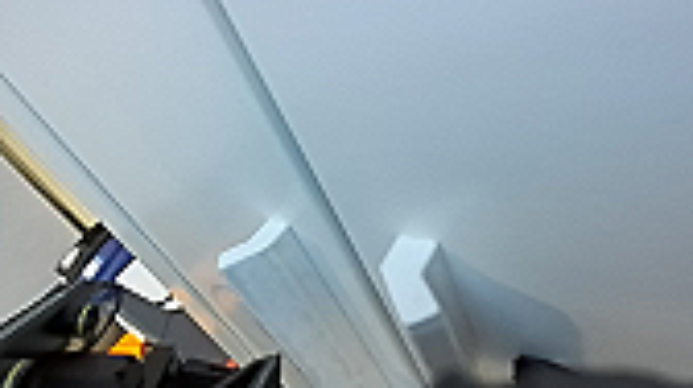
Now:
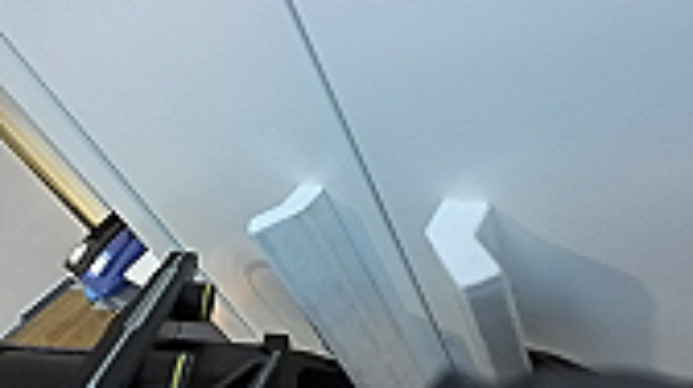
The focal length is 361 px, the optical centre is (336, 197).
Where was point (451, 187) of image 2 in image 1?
[400, 232]
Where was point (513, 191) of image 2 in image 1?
[452, 240]
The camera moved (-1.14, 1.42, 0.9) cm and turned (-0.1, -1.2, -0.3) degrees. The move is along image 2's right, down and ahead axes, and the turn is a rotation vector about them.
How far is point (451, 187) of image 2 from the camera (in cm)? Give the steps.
In image 1: (400, 232)
Lens distortion: small
With the camera's turn undone = (400, 232) rotated by (0.1, 1.2, 0.3) degrees = (408, 232)
Parallax in y = 232 - 187 = 45 px
Pixels from centre = 232 - 197 = 35 px
Depth = (focal length × move down - pixels from centre × move ahead) / parallax = (361 × 1.42 - 35 × 0.9) / 45 = (512.62 - 31.5) / 45 = 481.12 / 45 = 10.7 cm
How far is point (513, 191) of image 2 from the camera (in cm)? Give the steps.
In image 1: (452, 240)
Lens distortion: small
With the camera's turn undone = (452, 240) rotated by (0.1, 1.2, 0.3) degrees = (460, 240)
Parallax in x = 460 - 513 = -53 px
Pixels from centre = 460 - 336 = 124 px
Depth = (focal length × move right - pixels from centre × move ahead) / parallax = (361 × (-1.14) - 124 × 0.9) / (-53) = (-411.54 - 111.6) / (-53) = -523.14 / (-53) = 9.9 cm
